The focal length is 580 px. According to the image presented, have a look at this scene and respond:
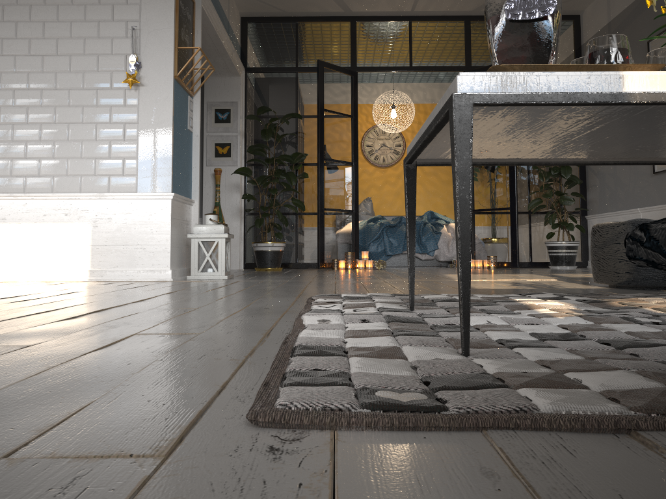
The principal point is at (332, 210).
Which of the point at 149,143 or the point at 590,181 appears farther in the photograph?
the point at 590,181

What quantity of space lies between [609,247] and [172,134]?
2.79m

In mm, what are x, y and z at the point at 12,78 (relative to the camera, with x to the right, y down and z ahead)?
(-2202, -903, 3956)

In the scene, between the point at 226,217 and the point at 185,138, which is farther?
the point at 226,217

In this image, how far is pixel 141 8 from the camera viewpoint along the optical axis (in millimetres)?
3991

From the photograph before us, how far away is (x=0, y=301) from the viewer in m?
2.27

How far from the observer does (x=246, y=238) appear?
669cm

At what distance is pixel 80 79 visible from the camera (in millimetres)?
3955

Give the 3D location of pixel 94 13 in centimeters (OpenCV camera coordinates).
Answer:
(-165, -137, 399)

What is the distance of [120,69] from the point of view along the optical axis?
396 centimetres

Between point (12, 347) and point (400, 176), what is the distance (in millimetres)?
8461

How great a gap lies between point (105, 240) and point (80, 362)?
3097mm

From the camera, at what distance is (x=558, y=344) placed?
112 centimetres

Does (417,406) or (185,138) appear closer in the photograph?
(417,406)

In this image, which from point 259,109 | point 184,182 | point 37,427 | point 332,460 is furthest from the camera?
point 259,109

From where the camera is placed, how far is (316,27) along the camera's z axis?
6.86m

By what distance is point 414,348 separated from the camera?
3.38 feet

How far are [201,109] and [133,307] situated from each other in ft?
16.9

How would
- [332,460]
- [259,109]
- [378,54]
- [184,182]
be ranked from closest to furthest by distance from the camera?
[332,460] → [184,182] → [259,109] → [378,54]

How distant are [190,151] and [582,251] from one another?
183 inches

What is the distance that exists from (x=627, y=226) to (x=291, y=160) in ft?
13.0

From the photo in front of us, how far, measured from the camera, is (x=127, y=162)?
392cm

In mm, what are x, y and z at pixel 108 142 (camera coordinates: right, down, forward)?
(-1529, -462, 3926)
